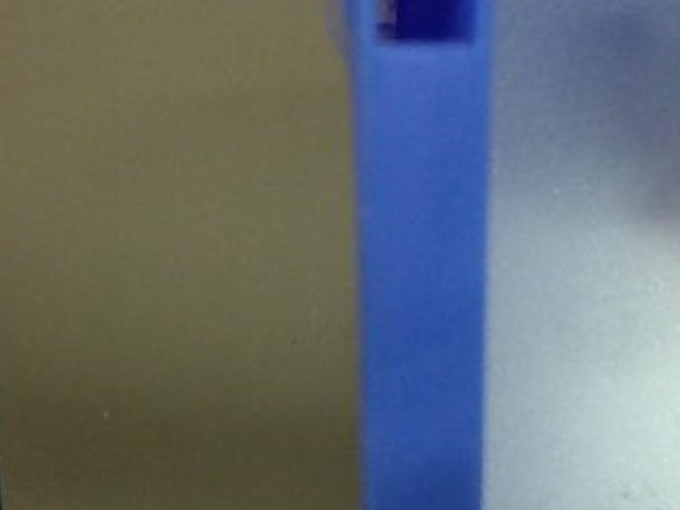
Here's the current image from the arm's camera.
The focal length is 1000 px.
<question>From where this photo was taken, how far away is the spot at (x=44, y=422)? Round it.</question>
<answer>35 centimeters</answer>
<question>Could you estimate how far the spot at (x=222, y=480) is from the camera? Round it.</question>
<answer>35 centimeters</answer>
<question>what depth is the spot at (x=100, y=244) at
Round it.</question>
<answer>33 centimeters</answer>
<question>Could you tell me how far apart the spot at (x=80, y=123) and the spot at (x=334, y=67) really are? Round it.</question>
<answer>8 centimeters</answer>
